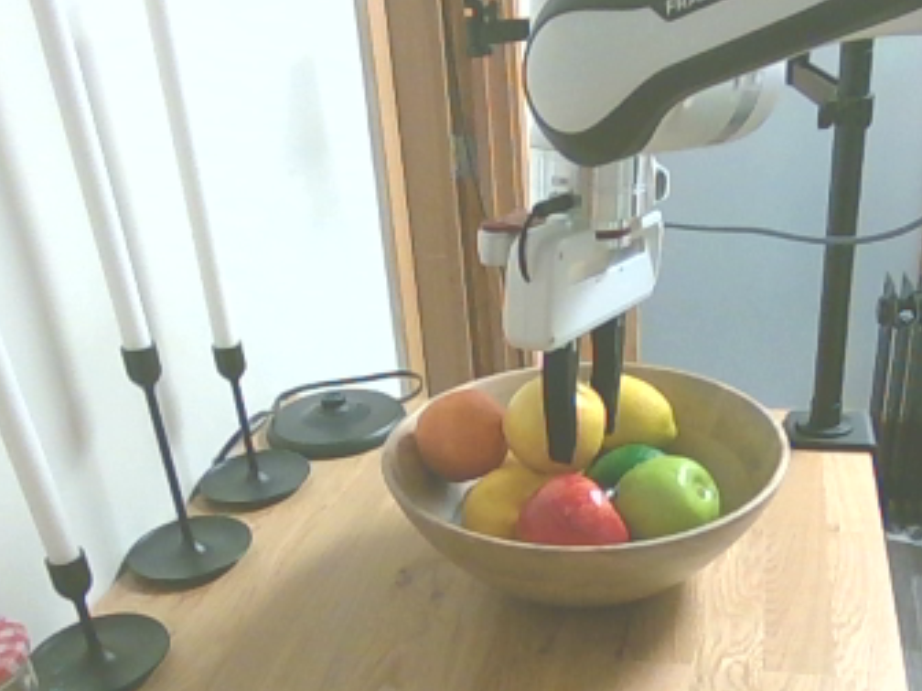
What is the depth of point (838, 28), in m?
0.517
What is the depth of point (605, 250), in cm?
77.8
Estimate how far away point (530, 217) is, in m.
0.698
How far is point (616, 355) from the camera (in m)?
0.845
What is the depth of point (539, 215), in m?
0.701
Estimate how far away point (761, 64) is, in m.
0.547
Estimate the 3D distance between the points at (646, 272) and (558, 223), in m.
0.140
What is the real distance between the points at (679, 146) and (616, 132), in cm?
6.8
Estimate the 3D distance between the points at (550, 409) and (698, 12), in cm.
31.7
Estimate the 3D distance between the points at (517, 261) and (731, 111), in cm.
15.9
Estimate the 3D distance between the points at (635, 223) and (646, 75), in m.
0.225
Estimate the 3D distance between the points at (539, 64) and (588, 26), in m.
0.036
